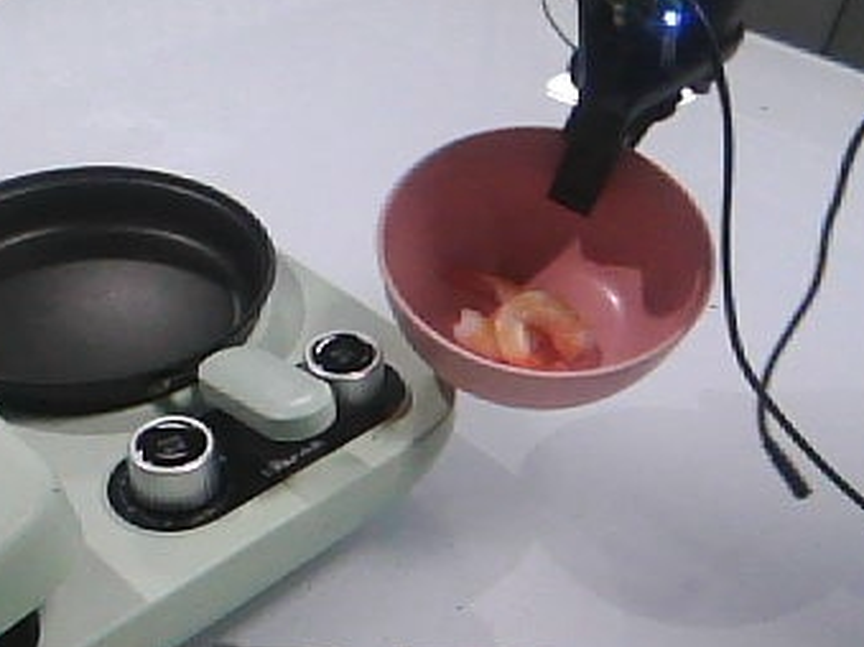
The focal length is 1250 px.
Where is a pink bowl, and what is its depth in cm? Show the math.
Position in the image: (470, 210)
Opposite edges: (383, 267), (712, 267)
Apparent size = 712 − 383 = 329 px
Actual size ≈ 12.9 cm
Depth = focal length × actual size / apparent size = 1250 × 12.9 / 329 = 49.0 cm
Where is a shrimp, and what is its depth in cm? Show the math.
Position in the image: (533, 334)
Opposite edges: (465, 309), (594, 348)
Apparent size = √((594 − 465)² + (348 − 309)²) = 135 px
Actual size ≈ 5.7 cm
Depth = focal length × actual size / apparent size = 1250 × 5.7 / 135 = 52.8 cm
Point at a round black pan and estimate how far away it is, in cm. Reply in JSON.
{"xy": [75, 291], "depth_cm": 57.7}
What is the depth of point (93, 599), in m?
0.431
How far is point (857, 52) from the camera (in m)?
0.951
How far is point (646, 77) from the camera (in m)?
0.461
